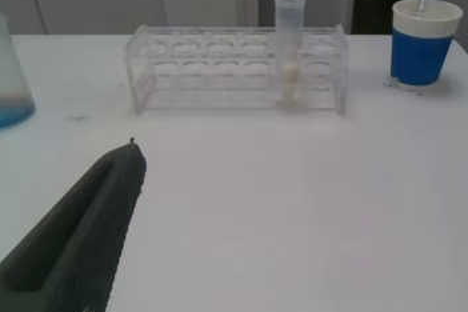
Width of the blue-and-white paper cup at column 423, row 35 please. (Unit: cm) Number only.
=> 6.4
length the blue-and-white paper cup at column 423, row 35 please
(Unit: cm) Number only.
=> 9.0
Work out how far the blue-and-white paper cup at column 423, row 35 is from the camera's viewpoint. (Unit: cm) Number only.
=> 48.1
